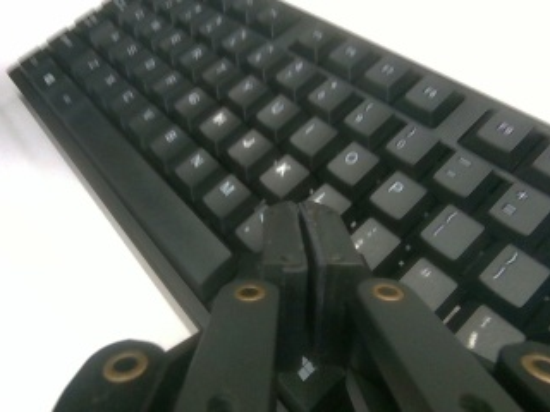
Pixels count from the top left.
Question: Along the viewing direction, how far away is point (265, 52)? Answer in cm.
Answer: It's 16.4 centimetres away.

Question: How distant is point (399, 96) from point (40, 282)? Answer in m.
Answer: Roughly 0.161 metres in a straight line.

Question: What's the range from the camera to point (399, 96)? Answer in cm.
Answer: About 14.2 centimetres.

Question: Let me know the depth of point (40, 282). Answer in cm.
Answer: Point (40, 282) sits about 15.0 centimetres away.

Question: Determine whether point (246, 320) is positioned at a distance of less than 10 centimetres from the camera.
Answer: yes

